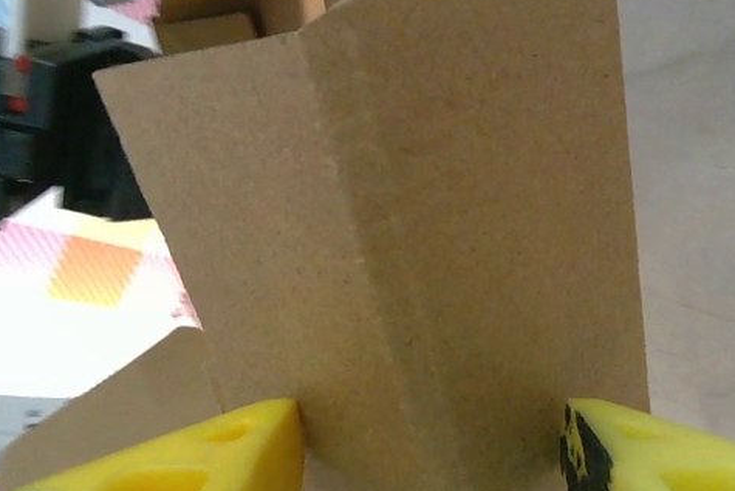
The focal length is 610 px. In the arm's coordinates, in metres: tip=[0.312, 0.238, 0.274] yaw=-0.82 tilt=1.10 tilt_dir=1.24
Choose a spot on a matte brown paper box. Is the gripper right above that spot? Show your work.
Matte brown paper box: pixel (378, 157)
Going straight down, the gripper lands at: (431, 431)
Error right in the picture ~ 0.022 m (as if seen from straight overhead; perspective puts the point's pixel left of the landing spot)
Error up in the picture ~ 0.026 m
Picture right, in the arm's axes = (cos(yaw), sin(yaw)) = (cos(-0.82), sin(-0.82)) = (0.682, -0.731)
Picture up, in the arm's axes = (-sin(yaw), cos(yaw)) = (0.731, 0.682)
Move = error right * picture right + error up * picture up = 0.022 * (0.682, -0.731) + 0.026 * (0.731, 0.682) = (0.034, 0.002) m
Target = tip + move = (0.312, 0.238) + (0.034, 0.002) = (0.346, 0.240) m
Length of the move = sqrt(0.034**2 + 0.002**2) = 0.034 m
Lined up (within 0.02 m)? 0.034 >= 0.02, so no
